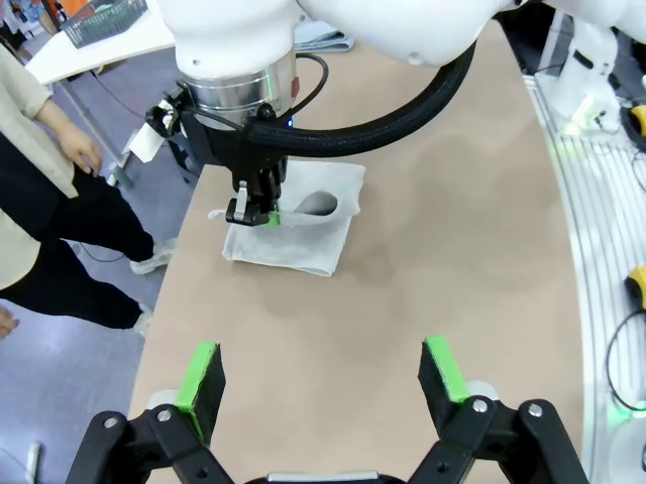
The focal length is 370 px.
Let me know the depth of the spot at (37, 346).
146.4 cm.
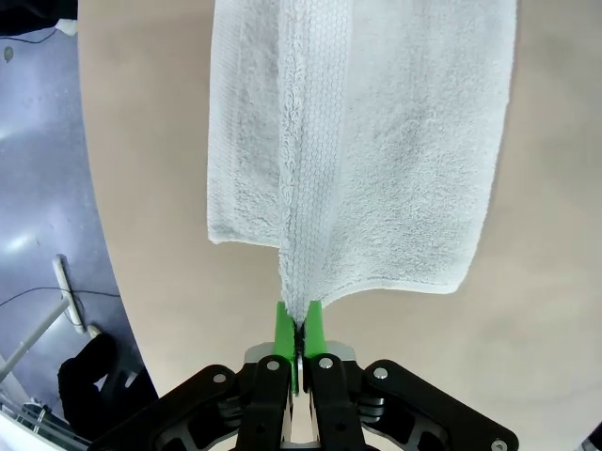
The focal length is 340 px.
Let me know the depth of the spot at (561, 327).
22.4 cm.
